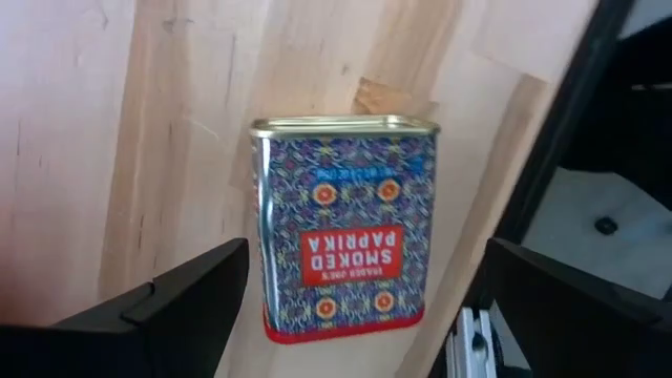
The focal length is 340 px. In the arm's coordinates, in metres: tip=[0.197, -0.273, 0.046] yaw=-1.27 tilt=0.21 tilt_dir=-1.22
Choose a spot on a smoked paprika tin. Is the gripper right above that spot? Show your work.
Smoked paprika tin: at (343, 167)
Going straight down, the gripper lands at: (359, 233)
Offset right in the image: about -0.006 m
Offset up in the image: about 0.025 m
Image right, in the arm's axes = (cos(yaw), sin(yaw)) = (cos(-1.27), sin(-1.27)) = (0.296, -0.955)
Image up, in the arm's axes = (-sin(yaw), cos(yaw)) = (0.955, 0.296)
Move = offset right * image right + offset up * image up = -0.006 * (0.296, -0.955) + 0.025 * (0.955, 0.296) = (0.022, 0.013) m
Target = tip + move = (0.197, -0.273) + (0.022, 0.013) = (0.219, -0.260) m
Length of the move = sqrt(0.022^2 + 0.013^2) = 0.026 m
Lined up (within 0.02 m)? 0.026 >= 0.02, so no
